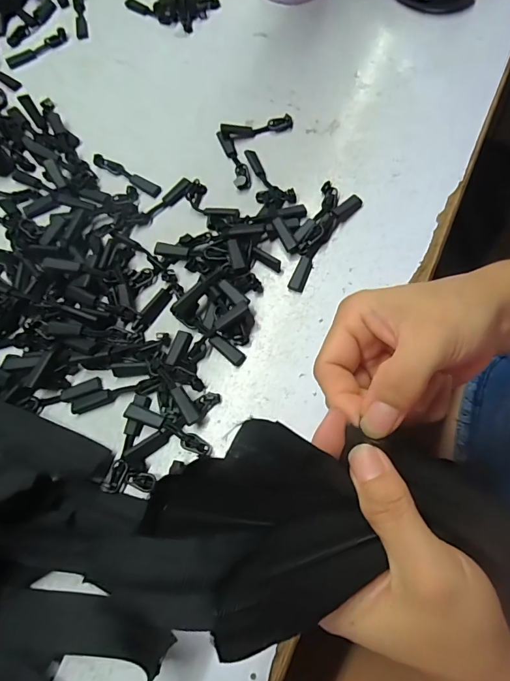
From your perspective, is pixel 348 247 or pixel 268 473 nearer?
pixel 268 473

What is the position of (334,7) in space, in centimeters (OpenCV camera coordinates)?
(7.1, -28.5, 33.4)

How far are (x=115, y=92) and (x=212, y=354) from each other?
0.821ft

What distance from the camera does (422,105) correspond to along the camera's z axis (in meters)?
0.292

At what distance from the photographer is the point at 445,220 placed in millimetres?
259

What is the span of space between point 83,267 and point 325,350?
6.92 inches

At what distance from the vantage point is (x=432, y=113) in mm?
290

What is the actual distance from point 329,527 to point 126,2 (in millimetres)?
462

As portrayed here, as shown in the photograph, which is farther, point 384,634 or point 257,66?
point 257,66

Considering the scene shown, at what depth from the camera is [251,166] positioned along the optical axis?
298 mm

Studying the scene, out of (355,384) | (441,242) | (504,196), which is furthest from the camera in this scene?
(504,196)

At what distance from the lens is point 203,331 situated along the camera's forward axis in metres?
0.264

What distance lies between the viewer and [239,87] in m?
0.329

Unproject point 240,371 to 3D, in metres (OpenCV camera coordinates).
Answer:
(-0.005, 0.019, 0.256)

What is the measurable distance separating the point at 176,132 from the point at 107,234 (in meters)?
0.102

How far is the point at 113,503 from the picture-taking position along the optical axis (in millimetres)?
244

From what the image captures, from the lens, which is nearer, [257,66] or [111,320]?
[111,320]

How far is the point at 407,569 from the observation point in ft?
0.460

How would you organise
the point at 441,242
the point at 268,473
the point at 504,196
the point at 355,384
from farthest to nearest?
the point at 504,196
the point at 441,242
the point at 355,384
the point at 268,473

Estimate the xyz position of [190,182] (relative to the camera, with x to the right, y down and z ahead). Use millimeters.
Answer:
(-43, -115, 304)

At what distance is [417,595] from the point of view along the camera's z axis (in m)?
0.136

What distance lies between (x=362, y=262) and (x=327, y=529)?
174 mm

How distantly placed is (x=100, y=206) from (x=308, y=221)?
153 mm
